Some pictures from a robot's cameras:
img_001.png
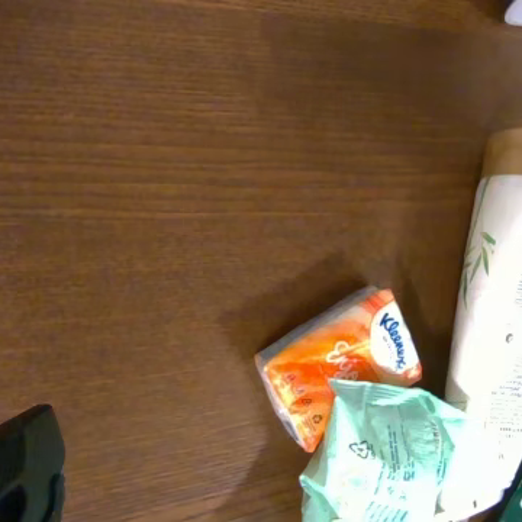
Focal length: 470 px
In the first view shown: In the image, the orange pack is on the right.
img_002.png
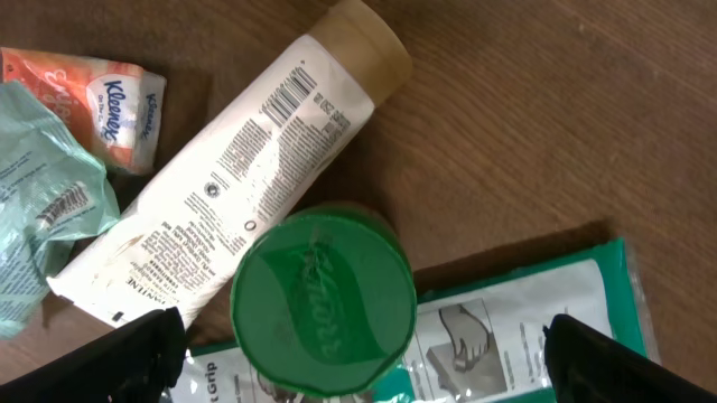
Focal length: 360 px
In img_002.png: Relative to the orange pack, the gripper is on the right.
